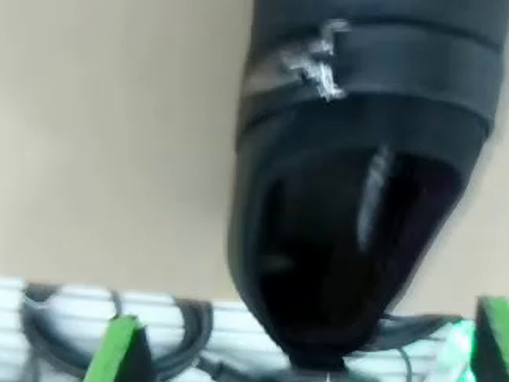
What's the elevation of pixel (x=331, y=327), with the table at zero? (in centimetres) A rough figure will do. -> 9
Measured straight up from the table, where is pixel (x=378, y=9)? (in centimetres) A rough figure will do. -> 7
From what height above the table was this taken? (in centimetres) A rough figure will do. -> 23
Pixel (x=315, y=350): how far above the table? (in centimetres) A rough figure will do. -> 9
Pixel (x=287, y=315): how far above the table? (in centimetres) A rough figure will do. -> 8
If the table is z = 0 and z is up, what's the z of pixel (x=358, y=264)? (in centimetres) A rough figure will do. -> 8
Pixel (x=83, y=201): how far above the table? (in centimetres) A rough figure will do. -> 0
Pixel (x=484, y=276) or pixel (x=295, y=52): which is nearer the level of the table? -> pixel (x=484, y=276)
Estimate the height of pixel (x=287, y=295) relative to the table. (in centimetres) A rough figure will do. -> 8
